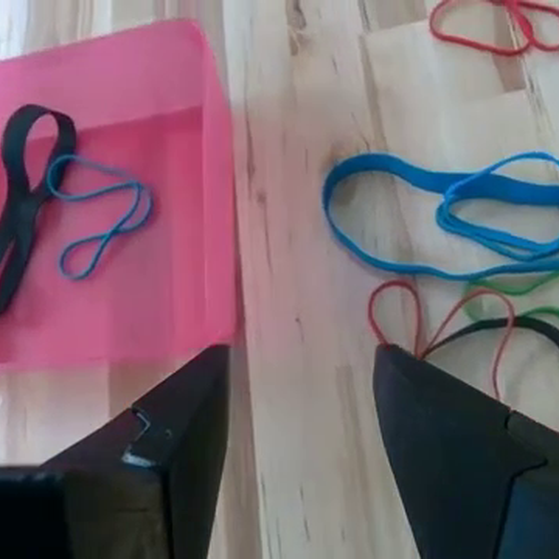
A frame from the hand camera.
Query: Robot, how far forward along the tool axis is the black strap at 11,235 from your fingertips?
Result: 231 mm
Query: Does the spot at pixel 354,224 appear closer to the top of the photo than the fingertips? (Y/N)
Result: Y
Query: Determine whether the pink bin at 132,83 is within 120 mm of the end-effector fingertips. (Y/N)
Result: N
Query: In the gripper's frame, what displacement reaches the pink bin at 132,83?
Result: 95 mm left / 67 mm up / 243 mm forward
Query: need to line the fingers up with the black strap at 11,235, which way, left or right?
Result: left
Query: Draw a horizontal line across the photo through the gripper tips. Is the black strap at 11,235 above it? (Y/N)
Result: Y
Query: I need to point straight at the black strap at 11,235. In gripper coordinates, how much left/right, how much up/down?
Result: 182 mm left / 29 mm down
